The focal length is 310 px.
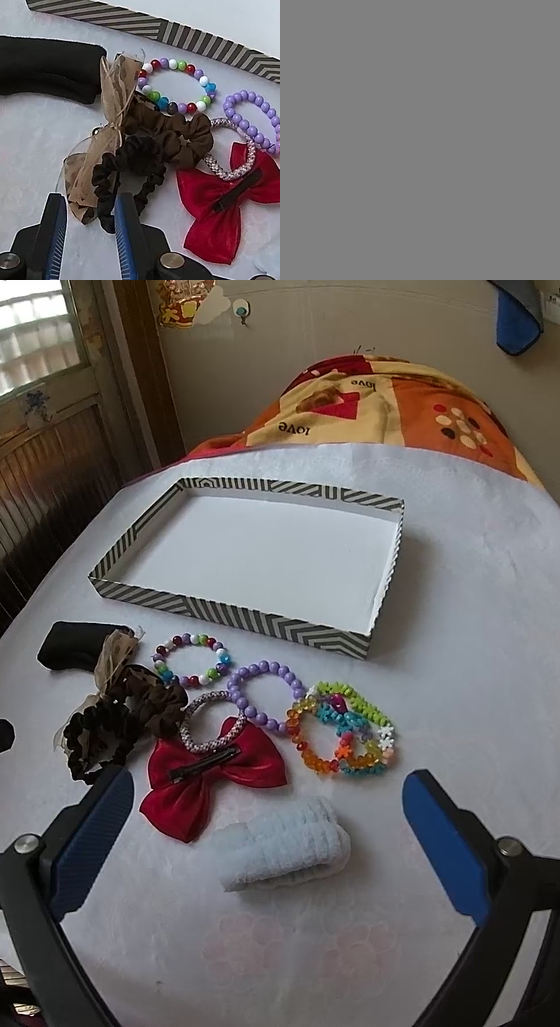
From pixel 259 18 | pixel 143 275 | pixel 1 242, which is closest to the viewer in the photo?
pixel 143 275

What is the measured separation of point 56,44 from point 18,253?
0.212 meters

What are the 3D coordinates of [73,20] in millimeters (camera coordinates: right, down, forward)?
(-68, -127, 301)

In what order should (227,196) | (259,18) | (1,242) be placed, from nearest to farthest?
(1,242) < (227,196) < (259,18)

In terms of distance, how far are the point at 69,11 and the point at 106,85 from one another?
0.122m

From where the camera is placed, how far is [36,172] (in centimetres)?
23.0

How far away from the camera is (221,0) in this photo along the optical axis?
34.9cm

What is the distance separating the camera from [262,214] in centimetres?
24.9

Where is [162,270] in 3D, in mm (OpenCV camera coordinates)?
(7, 36, 79)

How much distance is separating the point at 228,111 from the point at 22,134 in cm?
18.4

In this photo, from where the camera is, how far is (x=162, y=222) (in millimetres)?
232

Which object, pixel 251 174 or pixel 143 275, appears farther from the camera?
pixel 251 174

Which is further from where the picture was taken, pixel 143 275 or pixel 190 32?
pixel 190 32

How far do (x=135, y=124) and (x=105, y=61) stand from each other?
55 millimetres

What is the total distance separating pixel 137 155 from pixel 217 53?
0.150 metres

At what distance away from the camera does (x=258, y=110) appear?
0.293 m

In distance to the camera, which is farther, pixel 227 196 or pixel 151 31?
pixel 151 31

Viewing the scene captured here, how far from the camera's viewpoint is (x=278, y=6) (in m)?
0.370

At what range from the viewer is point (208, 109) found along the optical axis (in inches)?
11.08

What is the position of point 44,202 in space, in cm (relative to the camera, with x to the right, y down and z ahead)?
(-7.2, 4.8, 22.1)

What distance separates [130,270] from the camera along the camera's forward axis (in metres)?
0.082

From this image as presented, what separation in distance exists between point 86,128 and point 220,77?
5.77 inches

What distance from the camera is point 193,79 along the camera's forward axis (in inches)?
11.52
